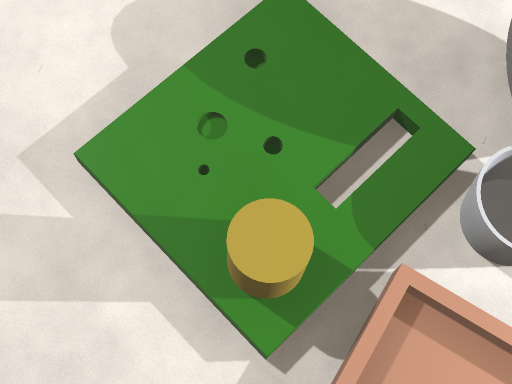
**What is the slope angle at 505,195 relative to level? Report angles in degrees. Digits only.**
0

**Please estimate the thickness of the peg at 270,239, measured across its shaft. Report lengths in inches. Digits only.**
1.4

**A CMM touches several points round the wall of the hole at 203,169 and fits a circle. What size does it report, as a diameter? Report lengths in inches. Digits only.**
0.2

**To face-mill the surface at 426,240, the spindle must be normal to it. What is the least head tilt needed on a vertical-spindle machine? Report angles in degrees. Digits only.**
0

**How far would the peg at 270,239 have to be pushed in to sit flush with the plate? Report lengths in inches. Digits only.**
1.4

